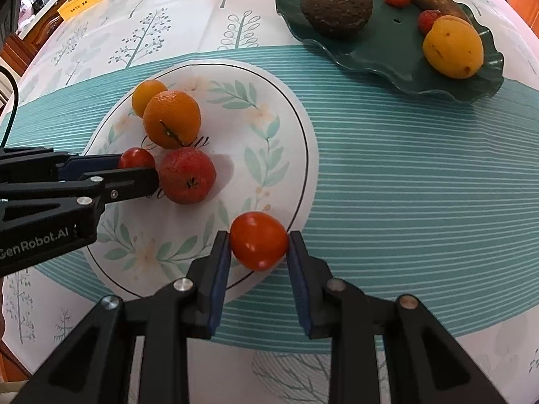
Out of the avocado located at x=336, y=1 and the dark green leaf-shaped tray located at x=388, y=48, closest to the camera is the avocado.
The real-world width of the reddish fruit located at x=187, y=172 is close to 1.3 inches.
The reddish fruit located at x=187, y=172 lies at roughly 5.2 inches from the camera.
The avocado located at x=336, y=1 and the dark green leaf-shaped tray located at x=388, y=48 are 2.5 inches apart.
